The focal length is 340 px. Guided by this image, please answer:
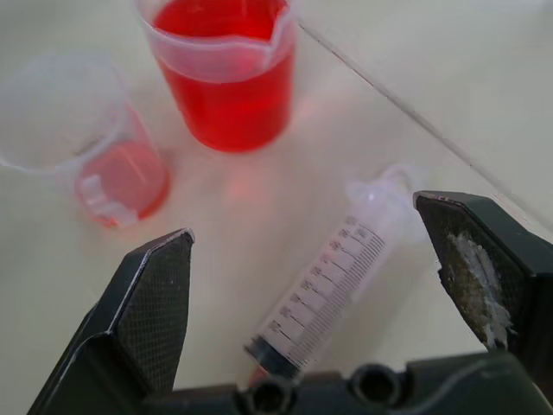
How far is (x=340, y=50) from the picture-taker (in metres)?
0.29

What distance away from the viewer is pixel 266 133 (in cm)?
24.1

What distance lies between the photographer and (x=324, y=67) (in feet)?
0.93

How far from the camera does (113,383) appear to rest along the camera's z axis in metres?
0.06

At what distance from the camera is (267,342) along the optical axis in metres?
0.18

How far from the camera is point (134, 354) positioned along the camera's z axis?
0.06m

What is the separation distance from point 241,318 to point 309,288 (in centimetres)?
4.2

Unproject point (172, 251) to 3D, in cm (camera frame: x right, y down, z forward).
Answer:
(-2.6, 1.1, 8.9)

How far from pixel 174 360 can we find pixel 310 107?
0.735 feet

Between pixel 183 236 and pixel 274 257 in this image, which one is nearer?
pixel 183 236

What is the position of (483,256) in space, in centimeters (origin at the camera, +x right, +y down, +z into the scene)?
(4.2, 1.0, 6.8)

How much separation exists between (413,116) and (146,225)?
0.700ft

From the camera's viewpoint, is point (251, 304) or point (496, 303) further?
point (251, 304)

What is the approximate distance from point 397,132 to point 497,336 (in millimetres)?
214

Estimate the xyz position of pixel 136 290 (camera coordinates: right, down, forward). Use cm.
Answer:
(-2.7, 1.6, 6.8)

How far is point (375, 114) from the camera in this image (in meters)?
0.26

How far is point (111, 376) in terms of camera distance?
0.06 m

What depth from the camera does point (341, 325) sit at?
187 mm

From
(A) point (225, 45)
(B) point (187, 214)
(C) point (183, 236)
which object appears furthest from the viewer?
(B) point (187, 214)

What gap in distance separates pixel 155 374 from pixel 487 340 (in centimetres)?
6.8

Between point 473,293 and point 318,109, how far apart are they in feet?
0.70

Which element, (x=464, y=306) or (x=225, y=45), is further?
(x=225, y=45)

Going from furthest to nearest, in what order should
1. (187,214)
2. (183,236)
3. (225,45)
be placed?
(187,214) → (225,45) → (183,236)
